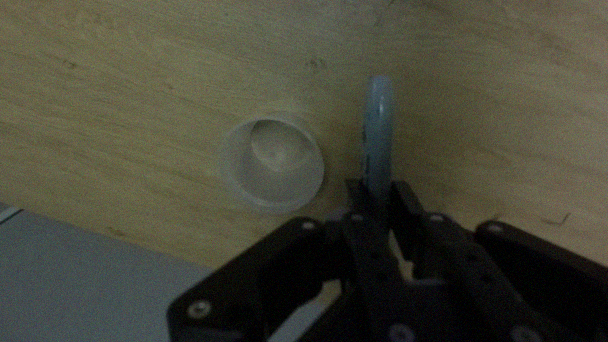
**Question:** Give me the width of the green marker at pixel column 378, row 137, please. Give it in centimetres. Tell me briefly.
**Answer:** Looks like 1.3 cm.

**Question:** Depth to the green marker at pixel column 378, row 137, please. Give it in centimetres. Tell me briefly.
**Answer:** Maybe 15.4 cm.

